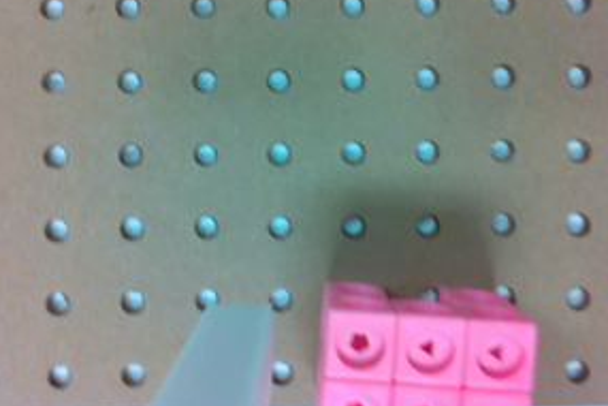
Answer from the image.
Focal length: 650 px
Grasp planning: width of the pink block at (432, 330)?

Maybe 0.019 meters.

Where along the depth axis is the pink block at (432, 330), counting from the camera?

Somewhere near 0.185 meters.

